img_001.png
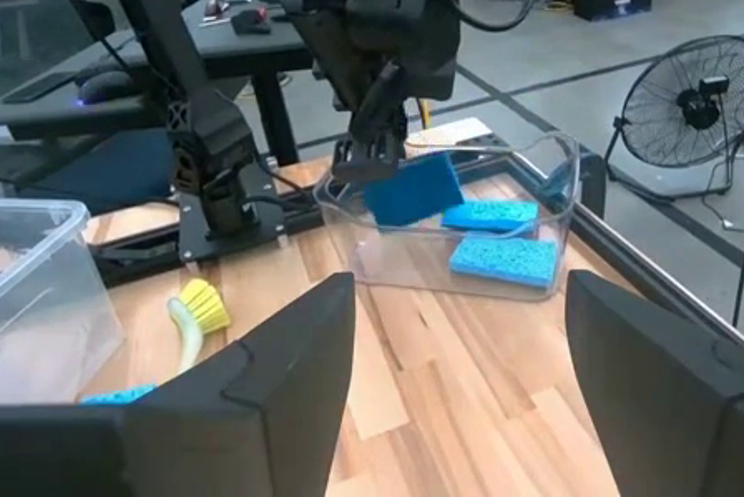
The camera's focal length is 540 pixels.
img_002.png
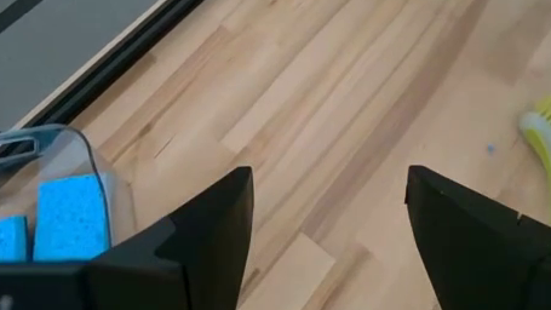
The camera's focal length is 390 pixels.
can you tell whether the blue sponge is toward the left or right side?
left
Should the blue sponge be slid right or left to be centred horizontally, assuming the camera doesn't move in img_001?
left
